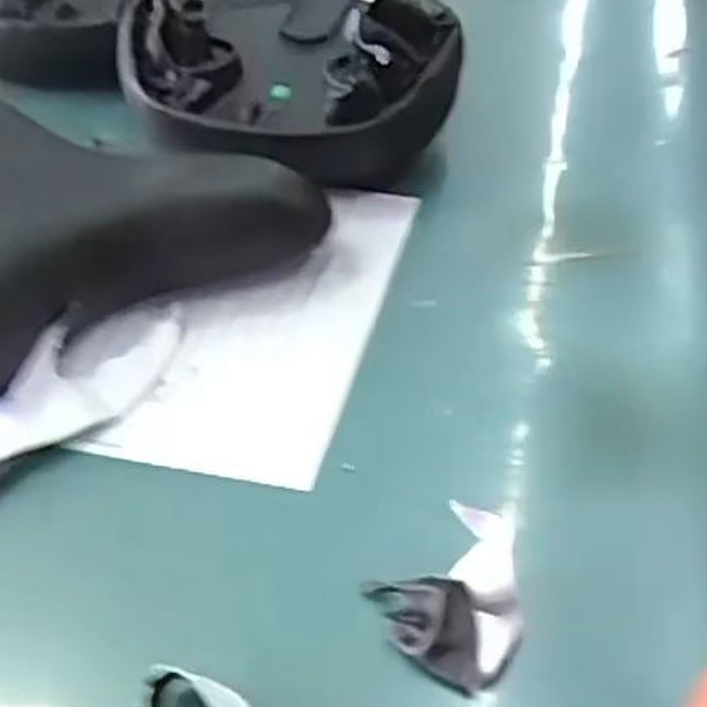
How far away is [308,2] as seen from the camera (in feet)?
2.065

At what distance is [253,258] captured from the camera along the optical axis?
491 millimetres

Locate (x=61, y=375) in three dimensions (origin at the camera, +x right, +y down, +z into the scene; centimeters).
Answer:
(-12.8, 1.1, 45.4)

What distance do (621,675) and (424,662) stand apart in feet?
0.235

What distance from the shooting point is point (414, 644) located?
341mm

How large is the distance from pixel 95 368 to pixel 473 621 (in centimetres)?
21.4

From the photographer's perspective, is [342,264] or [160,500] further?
[342,264]

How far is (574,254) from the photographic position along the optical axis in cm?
50.0

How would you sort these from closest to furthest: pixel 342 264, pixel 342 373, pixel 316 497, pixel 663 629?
pixel 663 629 → pixel 316 497 → pixel 342 373 → pixel 342 264

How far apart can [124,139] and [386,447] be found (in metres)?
0.286

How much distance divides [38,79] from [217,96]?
15.4 cm

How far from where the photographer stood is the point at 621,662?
1.141ft

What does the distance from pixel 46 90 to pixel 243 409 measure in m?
0.312

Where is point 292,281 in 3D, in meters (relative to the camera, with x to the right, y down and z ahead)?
(-0.029, -0.035, 0.501)

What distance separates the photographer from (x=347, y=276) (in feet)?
1.657

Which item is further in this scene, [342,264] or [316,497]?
[342,264]

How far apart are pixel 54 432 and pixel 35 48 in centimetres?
29.3

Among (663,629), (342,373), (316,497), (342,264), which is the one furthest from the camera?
(342,264)

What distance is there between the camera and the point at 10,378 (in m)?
0.447

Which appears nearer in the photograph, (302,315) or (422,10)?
(302,315)

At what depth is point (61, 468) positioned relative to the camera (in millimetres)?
415

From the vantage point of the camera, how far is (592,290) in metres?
0.471

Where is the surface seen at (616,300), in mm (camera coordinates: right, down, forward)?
(124, -25, 467)
